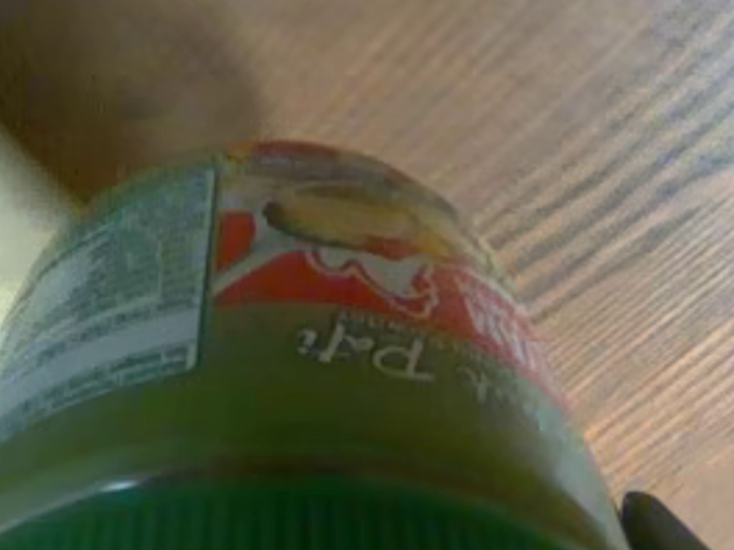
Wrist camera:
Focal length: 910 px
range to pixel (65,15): 6.1 in
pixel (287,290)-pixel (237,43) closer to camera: Pixel (287,290)
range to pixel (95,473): 2.4 in
